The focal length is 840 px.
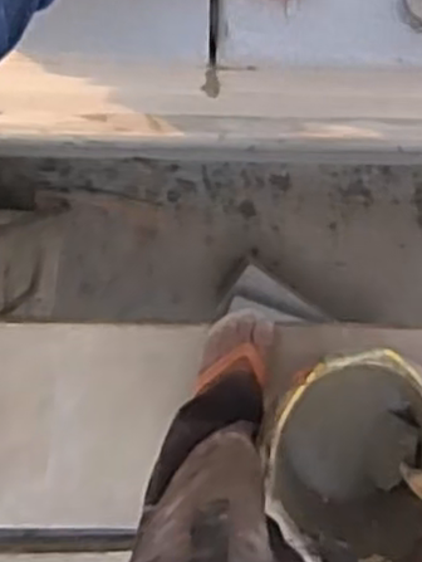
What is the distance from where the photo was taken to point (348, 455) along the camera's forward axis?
137.9cm

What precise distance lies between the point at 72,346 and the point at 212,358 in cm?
22.4

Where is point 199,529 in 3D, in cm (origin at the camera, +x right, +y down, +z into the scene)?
(-0.6, 20.1, 75.7)

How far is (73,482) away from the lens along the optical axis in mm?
1437

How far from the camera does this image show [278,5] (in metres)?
0.388

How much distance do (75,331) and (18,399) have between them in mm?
139

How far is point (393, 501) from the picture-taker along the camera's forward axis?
1361mm

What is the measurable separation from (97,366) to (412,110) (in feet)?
2.359

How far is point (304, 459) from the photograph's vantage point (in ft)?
4.569

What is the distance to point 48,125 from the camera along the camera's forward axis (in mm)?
1218

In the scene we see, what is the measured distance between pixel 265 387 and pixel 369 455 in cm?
19.8

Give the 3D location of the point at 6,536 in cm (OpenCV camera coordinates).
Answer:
(-30.7, 38.0, 144.9)

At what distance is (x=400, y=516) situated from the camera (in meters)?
1.351

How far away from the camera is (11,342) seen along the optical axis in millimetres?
1401

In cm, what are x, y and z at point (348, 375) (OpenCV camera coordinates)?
(22.2, 14.6, 137.1)

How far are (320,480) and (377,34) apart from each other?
1091 millimetres

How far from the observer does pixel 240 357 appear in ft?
4.480
